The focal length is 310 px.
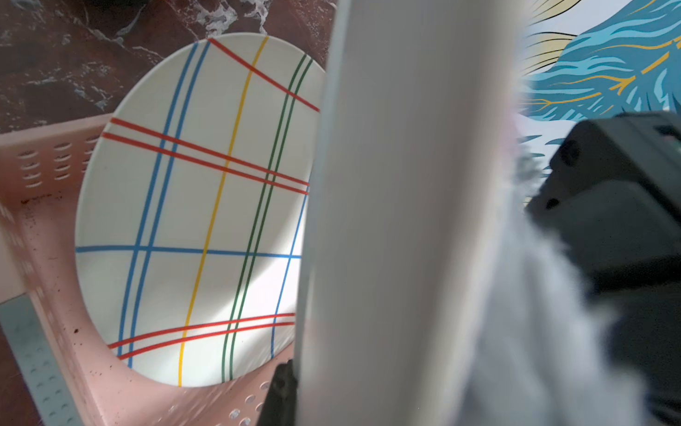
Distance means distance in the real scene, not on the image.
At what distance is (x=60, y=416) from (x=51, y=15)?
0.829ft

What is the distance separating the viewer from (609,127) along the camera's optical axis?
9.9 cm

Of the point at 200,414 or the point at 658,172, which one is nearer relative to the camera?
the point at 658,172

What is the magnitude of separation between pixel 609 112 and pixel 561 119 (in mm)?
74

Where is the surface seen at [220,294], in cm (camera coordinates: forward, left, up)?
(23.3, 9.4, -5.9)

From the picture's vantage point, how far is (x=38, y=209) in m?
0.18

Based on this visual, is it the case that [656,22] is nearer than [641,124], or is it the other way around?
[641,124]

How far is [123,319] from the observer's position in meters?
0.17

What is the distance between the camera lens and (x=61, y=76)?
0.657ft

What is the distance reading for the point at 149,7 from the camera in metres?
0.25

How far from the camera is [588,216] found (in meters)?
0.09

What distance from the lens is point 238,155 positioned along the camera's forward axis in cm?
21.9

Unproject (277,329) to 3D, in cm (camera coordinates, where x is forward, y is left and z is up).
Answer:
(29.4, 6.1, -10.3)

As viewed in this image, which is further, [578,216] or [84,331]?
[84,331]

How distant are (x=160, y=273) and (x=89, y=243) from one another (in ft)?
0.16

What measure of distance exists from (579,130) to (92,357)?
0.28m

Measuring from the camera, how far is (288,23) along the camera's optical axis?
14.87 inches

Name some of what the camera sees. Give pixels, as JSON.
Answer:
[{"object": "pale band", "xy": [412, 162]}, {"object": "pink basket", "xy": [2, 190]}]
